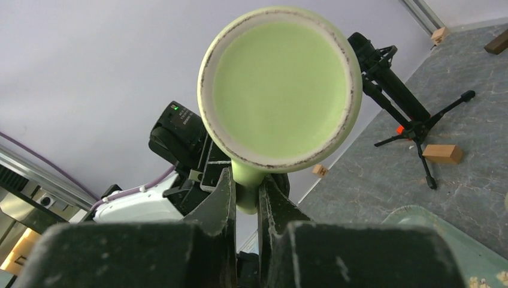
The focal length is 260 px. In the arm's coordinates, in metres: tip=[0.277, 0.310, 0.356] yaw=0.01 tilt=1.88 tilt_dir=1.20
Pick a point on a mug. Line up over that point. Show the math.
Mug: at (279, 79)
Going straight down, the gripper lands: below the image
Gap right in the image ≈ 0.052 m
Gap up in the image ≈ -0.040 m, after correcting for the viewing angle (in raw pixels, the point is above the landing spot)
Image right, in the arm's axes = (cos(yaw), sin(yaw)) = (cos(0.01), sin(0.01)) = (1.000, 0.010)
Image up, in the arm's axes = (-sin(yaw), cos(yaw)) = (-0.010, 1.000)
Move = gap right × image right + gap up × image up = 0.052 × (1.000, 0.010) + (-0.040) × (-0.010, 1.000) = (0.052, -0.039) m
Goal = tip + move = (0.277, 0.310) + (0.052, -0.039) = (0.329, 0.271) m
Length of the move = √(0.052² + (-0.039)²) = 0.065 m
Lined up already (within 0.02 m)? 0.065 ≥ 0.02, so no
